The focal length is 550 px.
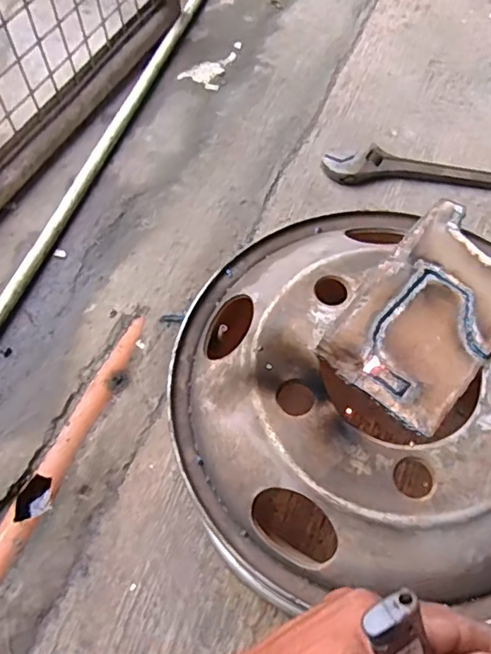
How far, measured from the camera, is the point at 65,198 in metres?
0.859

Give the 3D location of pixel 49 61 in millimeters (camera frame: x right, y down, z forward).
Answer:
(-296, -404, 876)

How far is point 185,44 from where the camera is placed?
1.092 meters

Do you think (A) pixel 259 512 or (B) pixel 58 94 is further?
(B) pixel 58 94

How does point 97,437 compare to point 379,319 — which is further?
point 97,437

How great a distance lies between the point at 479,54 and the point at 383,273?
2.686 feet

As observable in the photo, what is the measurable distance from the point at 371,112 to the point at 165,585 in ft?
2.766

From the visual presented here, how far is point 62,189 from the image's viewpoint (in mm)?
895

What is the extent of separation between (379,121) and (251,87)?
239 millimetres

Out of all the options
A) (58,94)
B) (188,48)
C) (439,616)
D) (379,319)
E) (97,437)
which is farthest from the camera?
(188,48)

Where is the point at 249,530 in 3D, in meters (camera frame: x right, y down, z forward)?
(0.003, 0.175, 0.472)

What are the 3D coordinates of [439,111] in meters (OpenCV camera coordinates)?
(0.359, -0.396, 1.012)

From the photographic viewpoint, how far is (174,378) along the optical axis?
0.552 m

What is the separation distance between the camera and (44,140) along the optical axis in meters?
0.902

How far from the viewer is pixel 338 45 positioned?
1113 mm

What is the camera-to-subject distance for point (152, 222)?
2.829 feet

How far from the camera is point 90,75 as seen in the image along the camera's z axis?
3.155ft

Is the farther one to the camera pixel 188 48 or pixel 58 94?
pixel 188 48

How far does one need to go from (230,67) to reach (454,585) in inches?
37.95

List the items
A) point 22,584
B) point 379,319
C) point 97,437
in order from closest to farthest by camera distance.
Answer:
1. point 379,319
2. point 22,584
3. point 97,437

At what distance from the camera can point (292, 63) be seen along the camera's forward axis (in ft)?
3.484

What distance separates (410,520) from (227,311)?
0.270 meters

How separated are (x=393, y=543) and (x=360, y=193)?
24.23 inches
